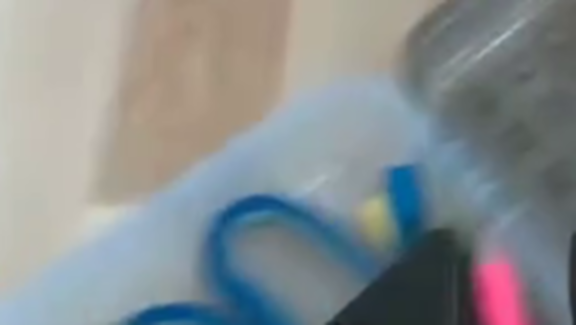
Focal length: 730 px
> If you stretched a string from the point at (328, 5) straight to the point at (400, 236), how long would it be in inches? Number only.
3.2
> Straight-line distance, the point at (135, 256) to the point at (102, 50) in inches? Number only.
2.5
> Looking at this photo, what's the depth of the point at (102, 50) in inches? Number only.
9.0
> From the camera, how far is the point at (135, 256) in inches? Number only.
8.2
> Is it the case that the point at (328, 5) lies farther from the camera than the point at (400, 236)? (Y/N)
Y
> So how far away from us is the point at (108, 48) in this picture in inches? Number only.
9.0
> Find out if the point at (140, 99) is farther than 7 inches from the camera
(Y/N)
Y
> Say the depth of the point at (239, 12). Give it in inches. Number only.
9.2
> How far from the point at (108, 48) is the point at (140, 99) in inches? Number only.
0.8
